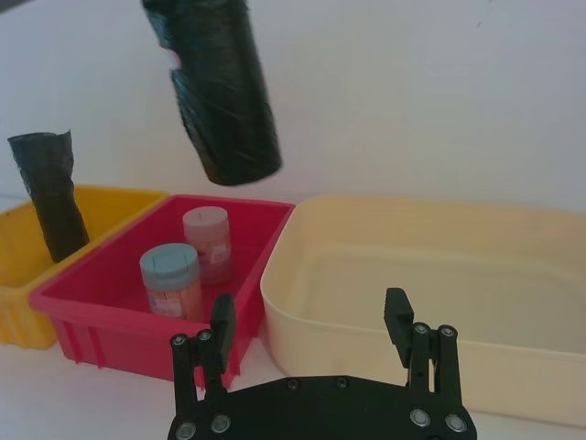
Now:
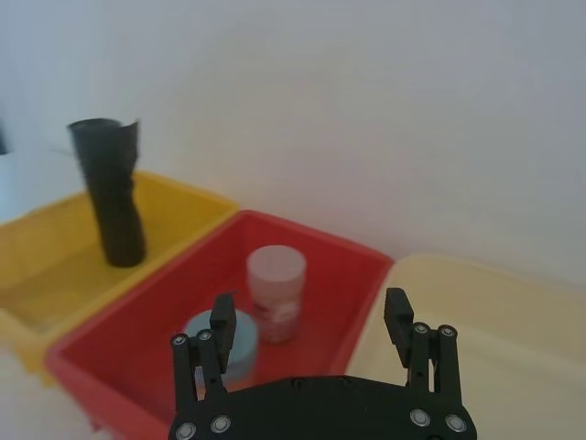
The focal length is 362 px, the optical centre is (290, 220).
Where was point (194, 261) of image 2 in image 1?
[137, 233]
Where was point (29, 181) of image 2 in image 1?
out of view
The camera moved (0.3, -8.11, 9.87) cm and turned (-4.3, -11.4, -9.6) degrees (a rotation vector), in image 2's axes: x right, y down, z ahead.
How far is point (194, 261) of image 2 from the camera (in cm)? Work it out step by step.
Match in image 1: (137, 233)
Lens distortion: small
Corrected for the turn = (137, 233) rotated by (4.3, 11.4, 9.6) degrees = (218, 187)
Shift in y = 187 - 261 = -74 px
Pixels from centre = 187 - 220 = -33 px
Depth = (focal length · move down - pixels from centre · move ahead) / shift = (362 · (-8.11) - (-33) · 9.87) / (-74) = (-2935.82 - (-325.71)) / (-74) = -2610.11 / (-74) = 35.3 cm
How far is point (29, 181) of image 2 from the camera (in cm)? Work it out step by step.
Match in image 1: out of view, so can't triangulate
Estimated depth ≈ 61.8 cm
